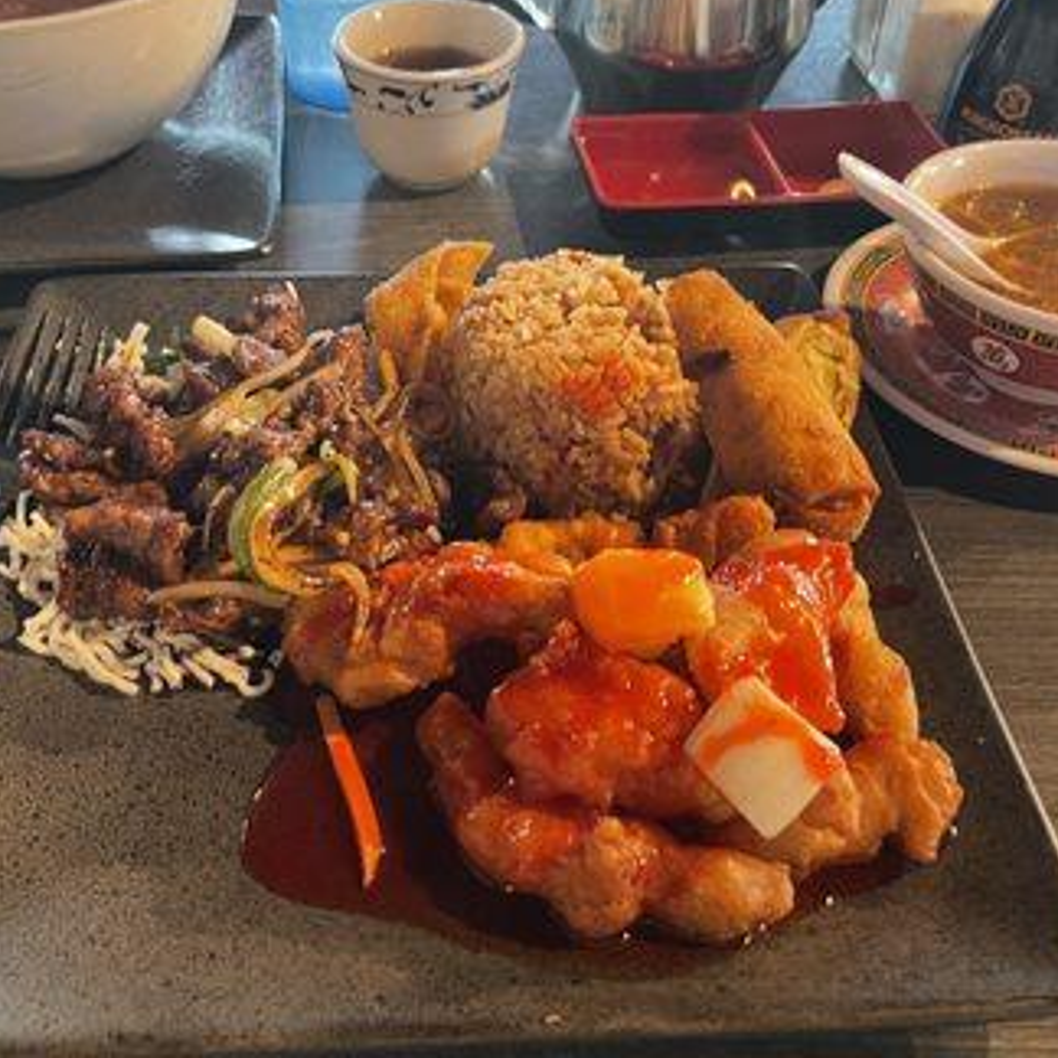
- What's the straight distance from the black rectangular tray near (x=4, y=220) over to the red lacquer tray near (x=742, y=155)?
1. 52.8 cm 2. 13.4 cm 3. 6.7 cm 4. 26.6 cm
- 4
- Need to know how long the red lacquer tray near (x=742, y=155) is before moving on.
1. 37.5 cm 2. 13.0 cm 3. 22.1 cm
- 2
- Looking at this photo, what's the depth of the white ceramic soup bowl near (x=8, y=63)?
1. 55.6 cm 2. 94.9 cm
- 1
